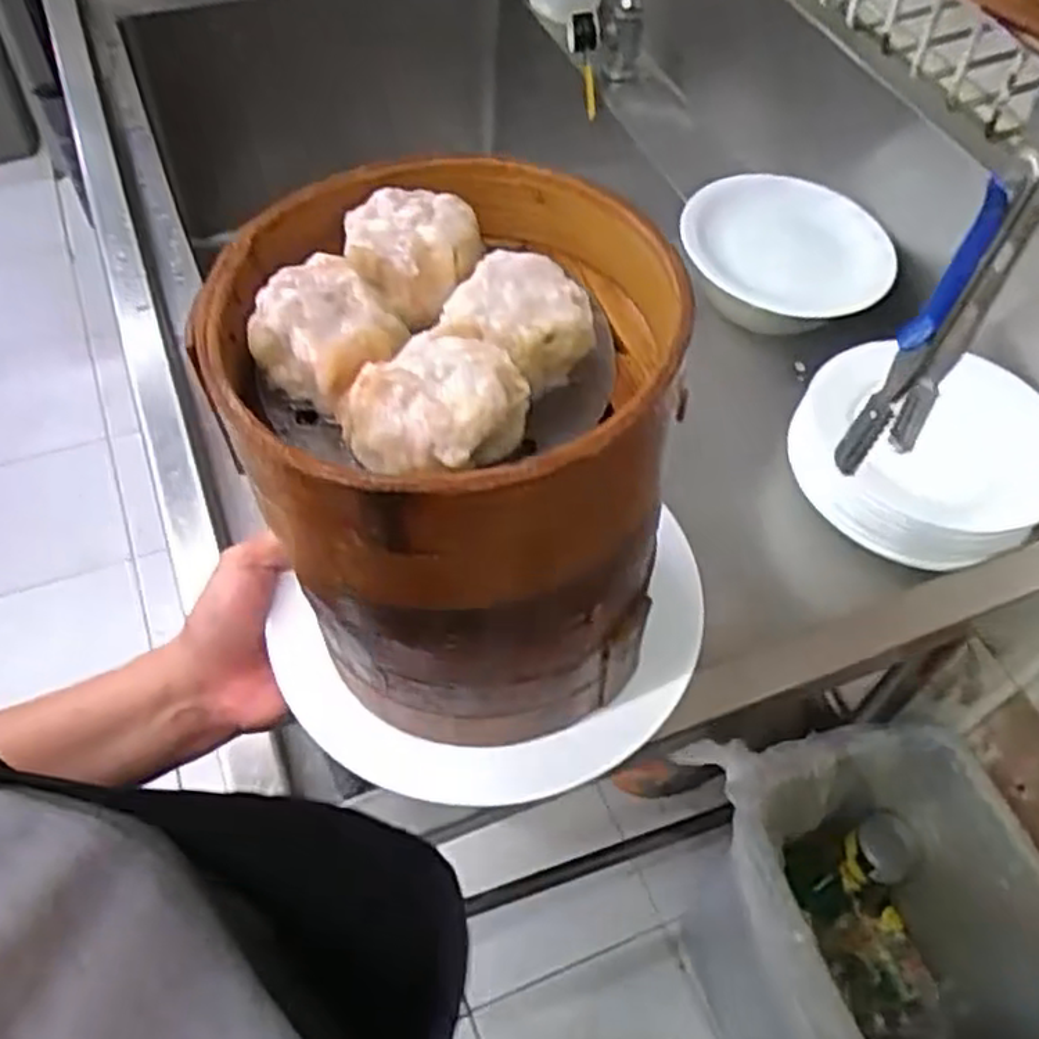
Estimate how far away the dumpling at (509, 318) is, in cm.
27.8
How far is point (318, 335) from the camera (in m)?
0.26
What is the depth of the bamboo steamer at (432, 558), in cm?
33.2
